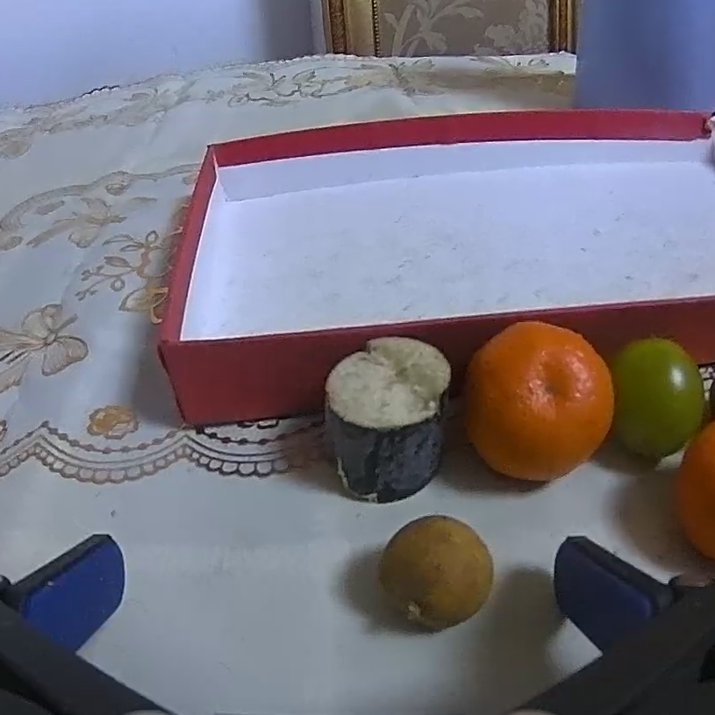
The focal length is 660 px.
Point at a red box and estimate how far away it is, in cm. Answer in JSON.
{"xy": [620, 229], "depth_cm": 29.3}
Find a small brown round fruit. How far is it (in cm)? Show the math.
Location: (435, 565)
Edge pixels: (401, 610), (474, 531)
Size in pixels = sqrt((474 - 401)^2 + (610 - 531)^2) = 108 px
Real size ≈ 2.5 cm
Depth = focal length * real size / size in pixels = 660 * 2.5 / 108 = 15.3 cm
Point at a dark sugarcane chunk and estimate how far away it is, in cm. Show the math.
Location: (386, 395)
Edge pixels: (373, 502), (393, 337)
Size in pixels = sqrt((393 - 373)^2 + (502 - 337)^2) = 166 px
Real size ≈ 4.7 cm
Depth = focal length * real size / size in pixels = 660 * 4.7 / 166 = 18.7 cm
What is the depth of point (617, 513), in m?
0.17
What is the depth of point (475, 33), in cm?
86.3
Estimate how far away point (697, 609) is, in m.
0.08
